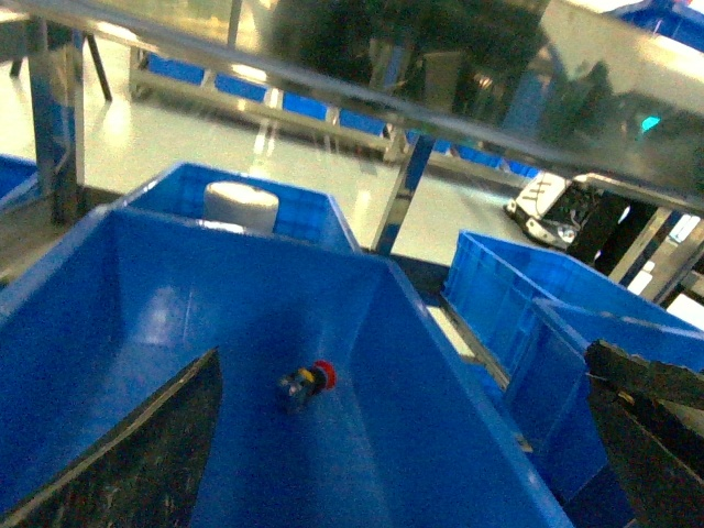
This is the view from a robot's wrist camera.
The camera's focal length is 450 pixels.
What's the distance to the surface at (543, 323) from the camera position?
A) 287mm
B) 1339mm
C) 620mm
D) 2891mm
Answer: C)
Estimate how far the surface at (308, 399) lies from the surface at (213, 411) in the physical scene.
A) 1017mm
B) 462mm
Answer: B)
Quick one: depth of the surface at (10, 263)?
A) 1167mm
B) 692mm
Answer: B)
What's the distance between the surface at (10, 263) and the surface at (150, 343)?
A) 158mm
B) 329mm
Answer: B)
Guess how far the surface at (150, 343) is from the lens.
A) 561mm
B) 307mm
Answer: A)
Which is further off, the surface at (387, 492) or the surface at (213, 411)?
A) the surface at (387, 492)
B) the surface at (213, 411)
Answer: A)
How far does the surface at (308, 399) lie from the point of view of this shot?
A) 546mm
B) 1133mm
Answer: A)
